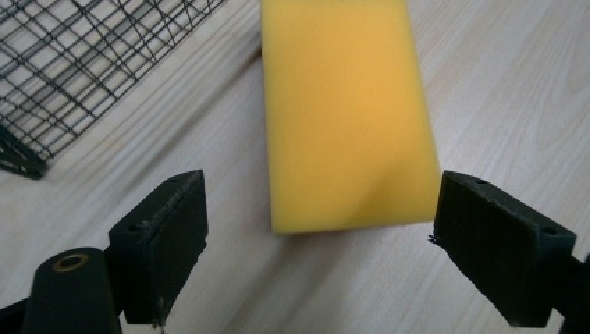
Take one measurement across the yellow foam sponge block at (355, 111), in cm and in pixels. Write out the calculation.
Actual span ≈ 6.7 cm
Edges: (267, 117), (425, 107)
Span in pixels = √((425 - 267)² + (117 - 107)²) = 158 px
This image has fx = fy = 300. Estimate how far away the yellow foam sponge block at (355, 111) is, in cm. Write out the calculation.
Depth = focal length × actual span / span in pixels = 300 × 6.7 / 158 = 12.7 cm
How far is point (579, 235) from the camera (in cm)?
15.4
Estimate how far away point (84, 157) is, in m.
0.143
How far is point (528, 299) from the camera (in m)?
0.065
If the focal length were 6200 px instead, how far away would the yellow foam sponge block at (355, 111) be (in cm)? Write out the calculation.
Depth = focal length × actual span / span in pixels = 6200 × 6.7 / 158 = 262.9 cm
